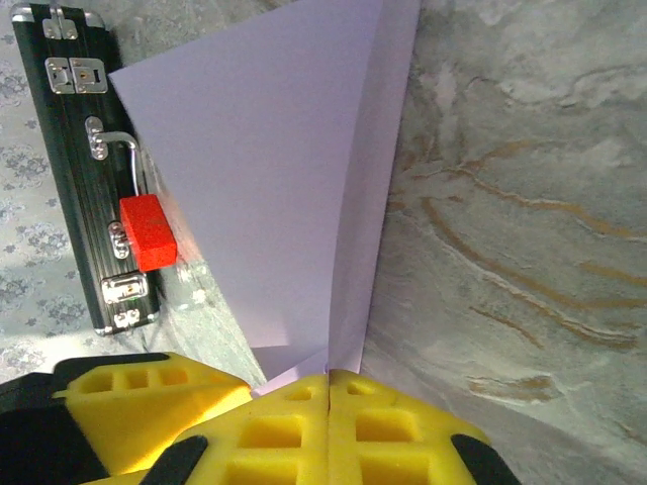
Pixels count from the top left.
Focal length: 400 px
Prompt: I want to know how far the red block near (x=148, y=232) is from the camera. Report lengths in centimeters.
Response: 32.4 centimeters

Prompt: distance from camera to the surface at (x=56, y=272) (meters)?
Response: 0.604 meters

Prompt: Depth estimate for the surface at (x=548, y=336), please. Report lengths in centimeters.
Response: 8.3 centimeters

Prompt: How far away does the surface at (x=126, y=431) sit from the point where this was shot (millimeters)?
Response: 137 millimeters

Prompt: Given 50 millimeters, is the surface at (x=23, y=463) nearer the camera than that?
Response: nope

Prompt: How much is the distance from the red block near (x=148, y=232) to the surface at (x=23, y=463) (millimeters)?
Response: 218 millimeters

